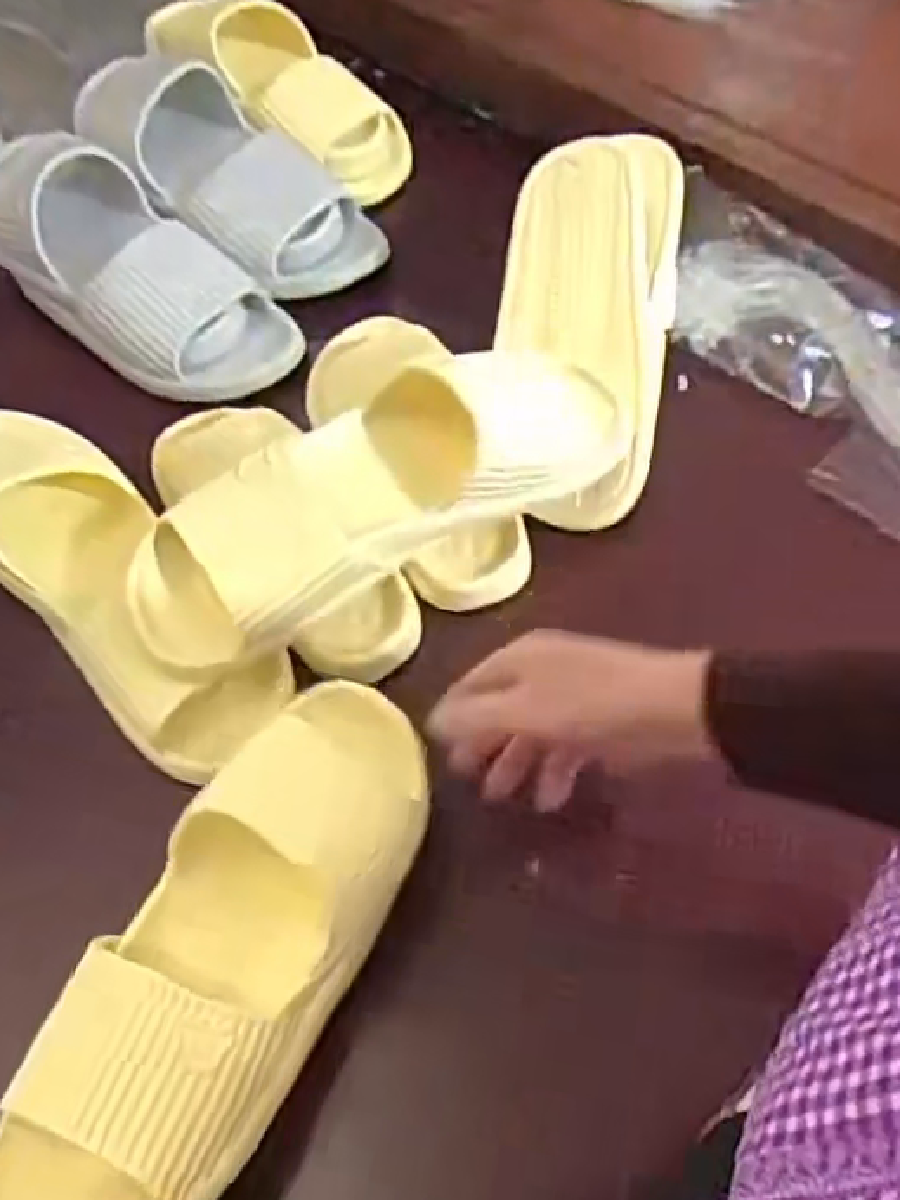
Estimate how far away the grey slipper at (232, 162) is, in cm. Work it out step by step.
Edges: (105, 68), (357, 283)
True size across the view ≈ 26.2 cm
Apparent size = √((357 - 105)² + (283 - 68)²) = 331 px
Focal length ≈ 1070 px
Depth = focal length × true size / apparent size = 1070 × 26.2 / 331 = 84.7 cm
